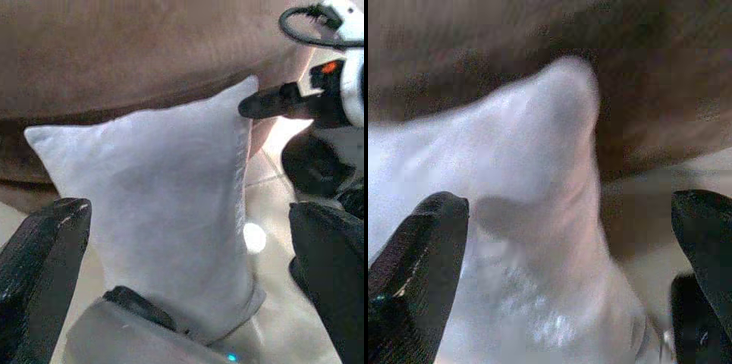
Please report the distance between the lens and the pillow near (155, 205).
Answer:
34cm
Please report the distance between the lens and the surface at (186, 268).
Answer:
38cm
Please report the distance between the lens and the surface at (304, 103).
Answer:
28cm
Please report the distance between the lens and the surface at (266, 299).
Answer:
59cm
